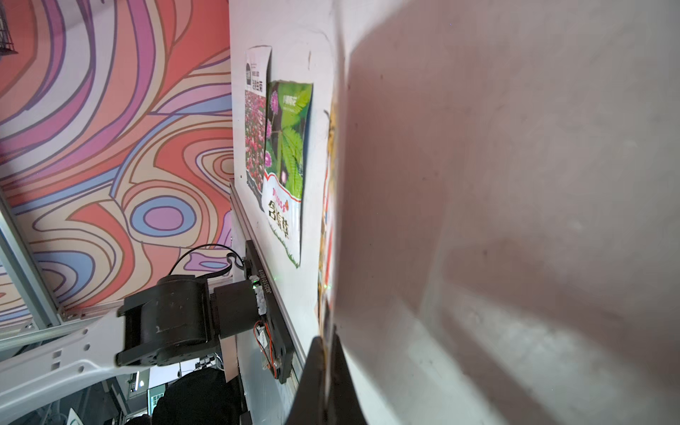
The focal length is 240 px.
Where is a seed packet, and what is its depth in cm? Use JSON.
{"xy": [289, 95], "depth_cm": 19.5}
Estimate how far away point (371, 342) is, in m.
0.13
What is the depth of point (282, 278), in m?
0.28
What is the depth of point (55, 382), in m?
0.24
